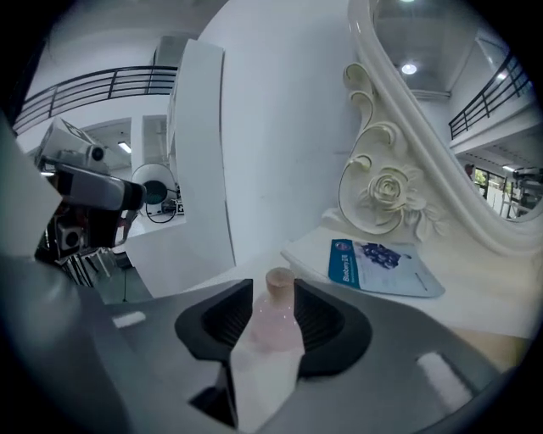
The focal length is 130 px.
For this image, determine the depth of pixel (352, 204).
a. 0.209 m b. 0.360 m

a. 0.209 m

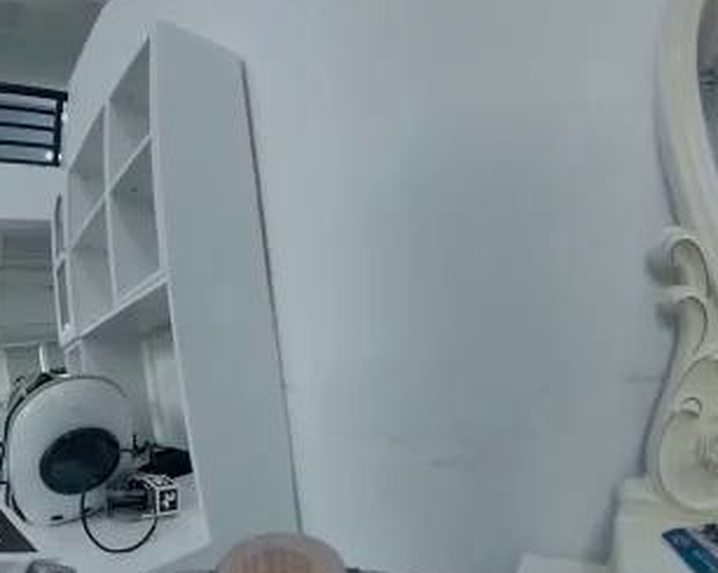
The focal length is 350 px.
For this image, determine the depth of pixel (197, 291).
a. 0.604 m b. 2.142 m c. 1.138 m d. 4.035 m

a. 0.604 m

